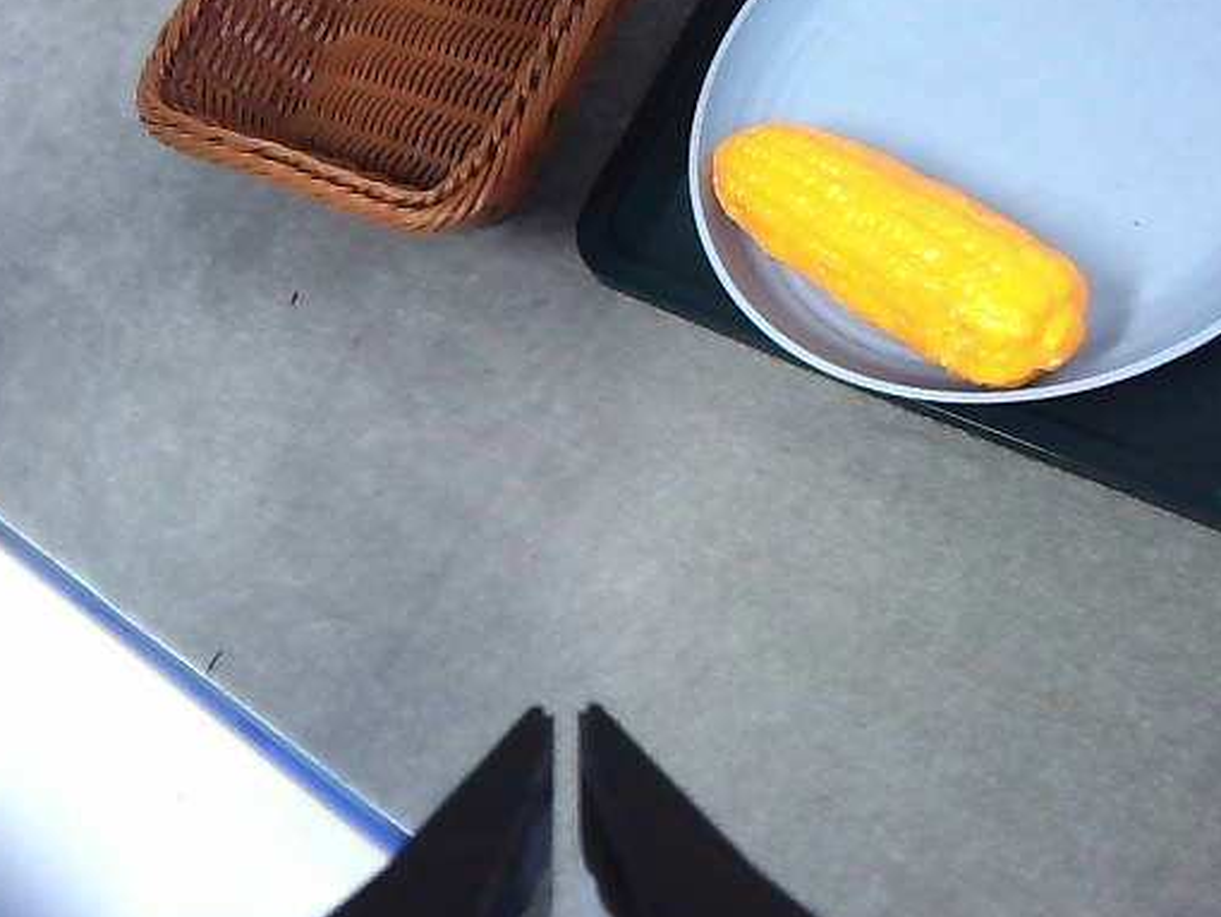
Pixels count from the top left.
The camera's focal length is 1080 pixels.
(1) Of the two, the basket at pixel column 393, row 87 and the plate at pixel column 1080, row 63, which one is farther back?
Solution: Looks like the basket.
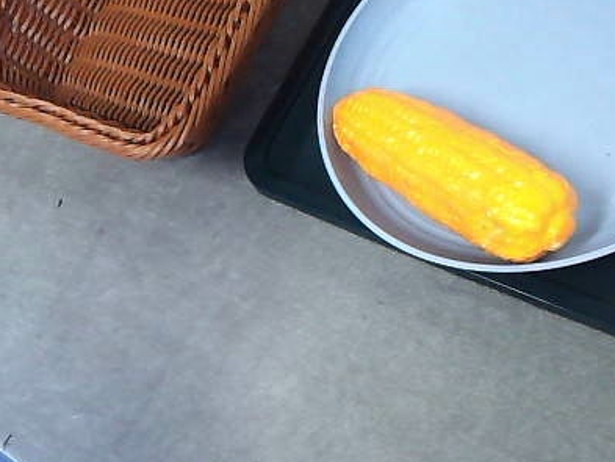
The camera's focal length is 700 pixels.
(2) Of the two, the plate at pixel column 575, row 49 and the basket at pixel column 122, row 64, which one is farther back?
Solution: Looks like the basket.
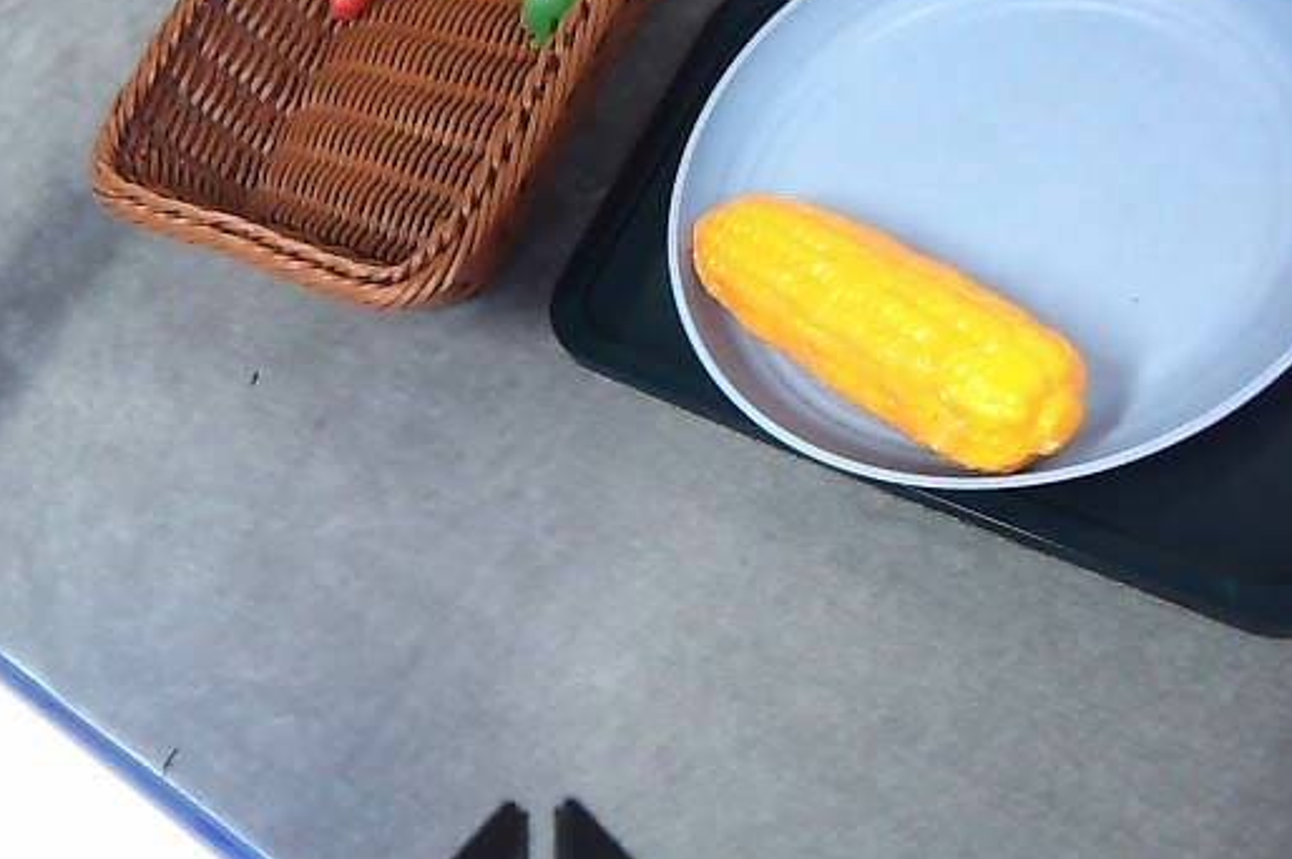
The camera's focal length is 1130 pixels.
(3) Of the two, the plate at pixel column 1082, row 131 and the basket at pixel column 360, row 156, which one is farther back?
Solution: Looks like the basket.
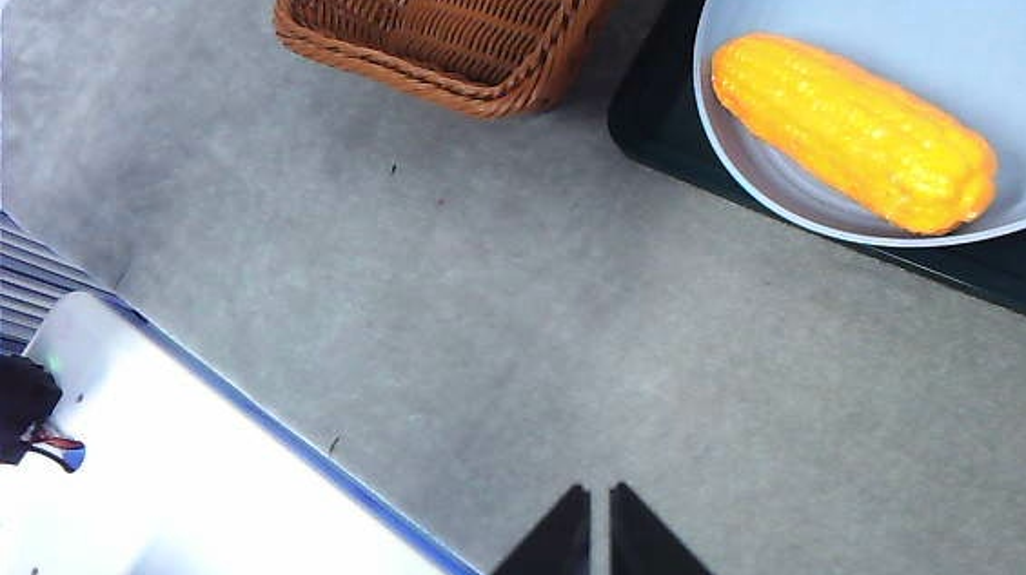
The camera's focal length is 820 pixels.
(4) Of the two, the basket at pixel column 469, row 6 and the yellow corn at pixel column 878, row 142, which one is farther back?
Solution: Looks like the basket.
